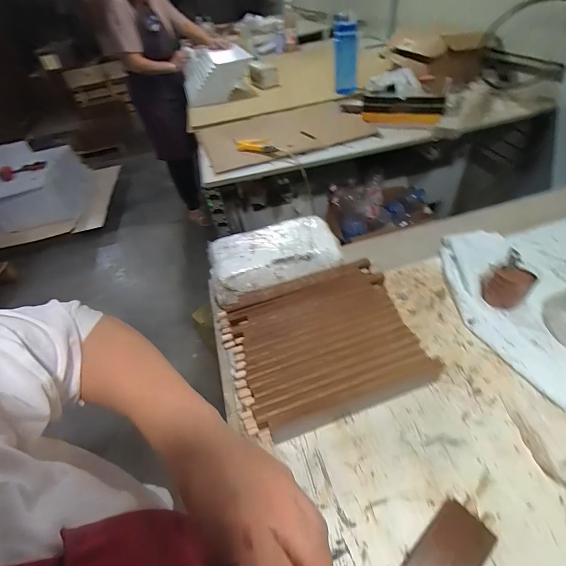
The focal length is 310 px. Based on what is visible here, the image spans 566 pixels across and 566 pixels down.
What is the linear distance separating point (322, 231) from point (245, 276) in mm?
169

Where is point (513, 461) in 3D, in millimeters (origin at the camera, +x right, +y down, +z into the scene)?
(288, 223, 392)

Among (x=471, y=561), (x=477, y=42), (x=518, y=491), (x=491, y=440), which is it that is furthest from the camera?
(x=477, y=42)

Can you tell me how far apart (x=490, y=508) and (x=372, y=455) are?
0.136m

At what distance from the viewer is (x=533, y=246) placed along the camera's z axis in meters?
0.644

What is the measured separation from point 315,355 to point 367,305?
0.129 metres

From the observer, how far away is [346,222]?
152.9 cm

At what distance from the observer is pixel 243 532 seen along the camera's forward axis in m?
0.176

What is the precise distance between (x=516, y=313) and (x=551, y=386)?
0.423 feet

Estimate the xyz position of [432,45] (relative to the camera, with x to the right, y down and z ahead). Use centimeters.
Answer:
(69.0, -109.5, 146.0)

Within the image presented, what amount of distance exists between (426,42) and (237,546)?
1915mm

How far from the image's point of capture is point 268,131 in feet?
4.889

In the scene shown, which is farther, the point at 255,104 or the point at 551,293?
the point at 255,104

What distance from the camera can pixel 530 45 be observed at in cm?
130.0

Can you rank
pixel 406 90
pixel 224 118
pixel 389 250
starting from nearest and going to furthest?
pixel 389 250 → pixel 406 90 → pixel 224 118

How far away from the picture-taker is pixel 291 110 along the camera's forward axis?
149.8 centimetres

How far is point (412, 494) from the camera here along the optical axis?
37.8 centimetres

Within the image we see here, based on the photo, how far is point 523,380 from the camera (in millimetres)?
456

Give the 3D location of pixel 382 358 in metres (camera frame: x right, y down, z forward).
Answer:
(0.145, 0.111, 0.457)

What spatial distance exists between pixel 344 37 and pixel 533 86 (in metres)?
0.793

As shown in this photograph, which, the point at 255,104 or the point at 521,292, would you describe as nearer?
the point at 521,292

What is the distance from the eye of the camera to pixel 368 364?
45.4cm

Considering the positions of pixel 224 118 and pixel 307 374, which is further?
pixel 224 118
